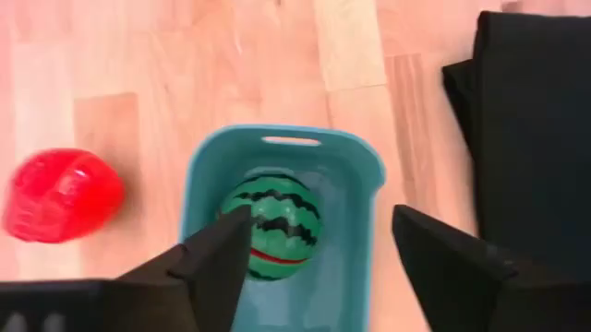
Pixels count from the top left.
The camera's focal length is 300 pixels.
Would swinging the camera right bring the red ball @ (61,193) closer to the middle of the image?
Answer:
no
Turn this picture upside down. Is the red ball @ (61,193) then on the right or left of the dark green striped watermelon ball @ (269,226)?
Answer:
right
